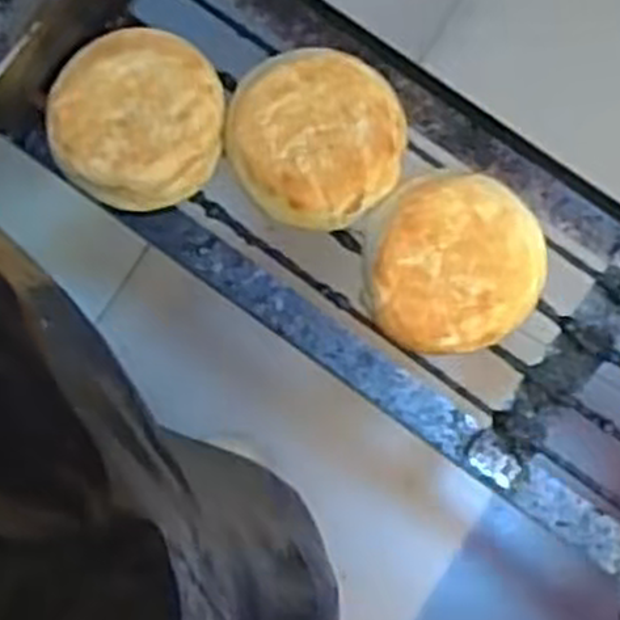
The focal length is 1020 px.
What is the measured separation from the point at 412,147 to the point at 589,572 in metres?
0.903

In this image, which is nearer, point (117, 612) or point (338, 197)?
point (117, 612)

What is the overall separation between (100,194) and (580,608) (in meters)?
0.996

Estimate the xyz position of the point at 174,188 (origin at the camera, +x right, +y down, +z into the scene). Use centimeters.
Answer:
(-7.5, -6.9, 58.7)

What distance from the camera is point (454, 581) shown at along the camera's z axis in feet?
4.537

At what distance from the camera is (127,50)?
587 millimetres

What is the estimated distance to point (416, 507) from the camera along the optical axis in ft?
4.549

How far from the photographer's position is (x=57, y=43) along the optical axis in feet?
1.942

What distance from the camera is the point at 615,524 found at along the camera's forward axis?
559 millimetres

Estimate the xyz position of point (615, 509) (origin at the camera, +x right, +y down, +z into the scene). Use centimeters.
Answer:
(17.1, 11.2, 55.9)

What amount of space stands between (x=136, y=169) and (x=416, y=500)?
2.993ft

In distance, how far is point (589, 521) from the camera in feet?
1.842

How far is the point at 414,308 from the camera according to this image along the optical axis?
54.8 centimetres

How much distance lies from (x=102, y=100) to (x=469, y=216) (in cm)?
21.5

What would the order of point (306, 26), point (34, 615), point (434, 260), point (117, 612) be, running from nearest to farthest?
1. point (34, 615)
2. point (117, 612)
3. point (434, 260)
4. point (306, 26)

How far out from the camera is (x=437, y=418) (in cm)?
57.7

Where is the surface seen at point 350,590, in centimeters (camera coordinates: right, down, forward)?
(5.7, 38.9, 141.4)

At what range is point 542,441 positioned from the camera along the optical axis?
56.8 cm

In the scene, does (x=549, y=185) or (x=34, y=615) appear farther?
(x=549, y=185)

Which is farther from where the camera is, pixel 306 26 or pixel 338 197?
pixel 306 26

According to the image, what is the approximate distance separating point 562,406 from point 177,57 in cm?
29.4

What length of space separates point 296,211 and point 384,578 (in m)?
0.943

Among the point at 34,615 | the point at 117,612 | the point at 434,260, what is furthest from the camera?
the point at 434,260
